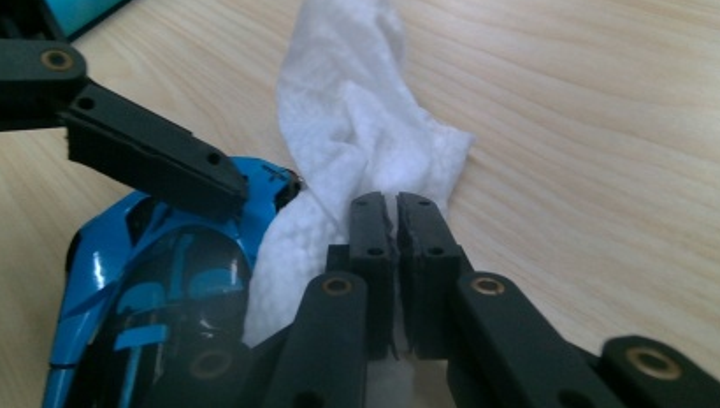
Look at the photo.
Input: Between the point at (682, 122) and the point at (108, 46), which is nearer the lens?
Output: the point at (682, 122)
Input: Tell me how far into the scene the point at (457, 255) sits, measured from the camera. Give it in centimeters.
Output: 6.4 cm
Input: Check if the point at (475, 85) is closer to camera than the point at (431, 245). (Y/N)
Output: N
Input: distance camera the point at (4, 352)
Give it in centimeters.
Output: 12.2 cm
Input: For this image, is the point at (445, 313) less than 5 cm away from the camera? (Y/N)
Output: N
Input: Measure the straight-line distance from the point at (682, 122) to the point at (108, 46). Give it in centimeters.
Output: 25.2 cm
